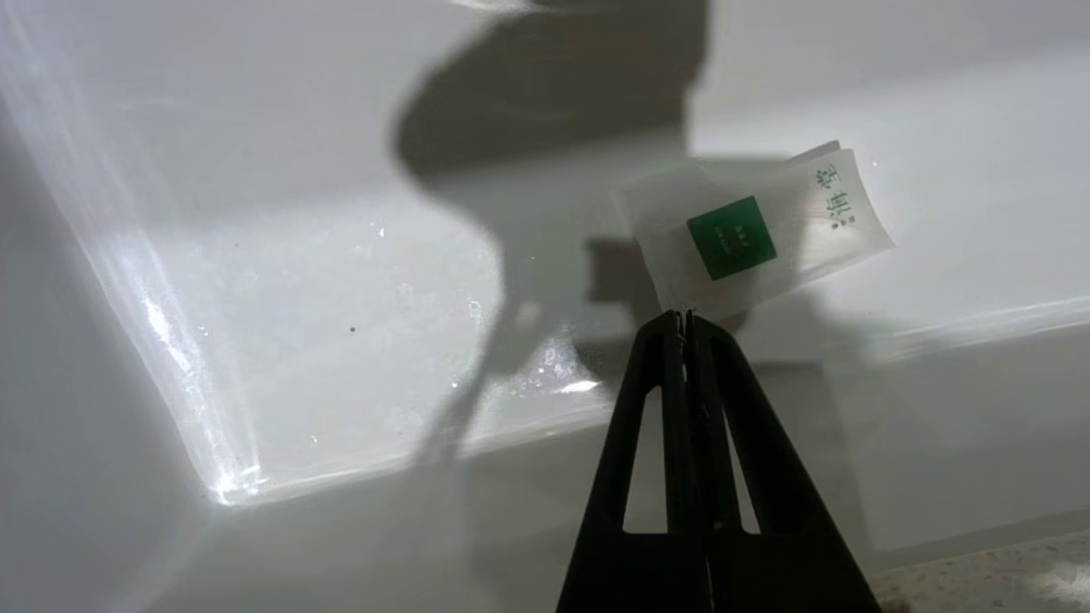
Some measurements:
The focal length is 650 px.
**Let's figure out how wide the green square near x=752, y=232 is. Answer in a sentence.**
The green square near x=752, y=232 has a width of 2.8 cm.

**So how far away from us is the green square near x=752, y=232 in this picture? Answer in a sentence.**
The camera is separated from the green square near x=752, y=232 by 25.1 cm.

